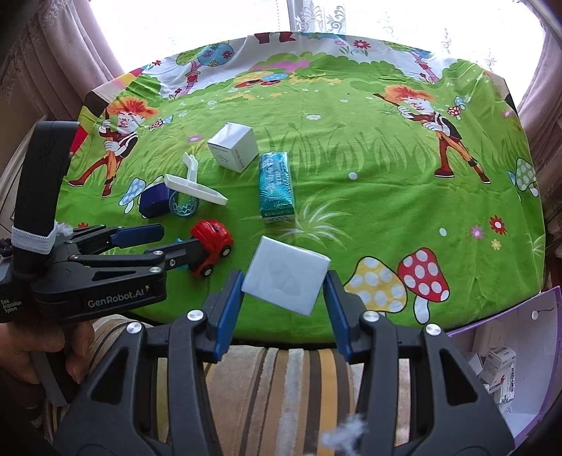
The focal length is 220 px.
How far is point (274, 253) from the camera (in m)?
0.114
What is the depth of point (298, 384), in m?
0.105
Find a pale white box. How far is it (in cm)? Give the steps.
Pixel: (286, 279)
Edges: (251, 261), (320, 288)
Size in pixels = √((320 − 251)² + (288 − 261)²) = 74 px
Real size ≈ 3.9 cm
Distance = focal length × real size / size in pixels = 220 × 3.9 / 74 = 11.6 cm
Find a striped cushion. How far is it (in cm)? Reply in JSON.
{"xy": [281, 385], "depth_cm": 10.5}
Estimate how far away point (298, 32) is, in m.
0.410
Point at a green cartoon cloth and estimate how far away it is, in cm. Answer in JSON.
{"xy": [350, 158], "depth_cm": 24.4}
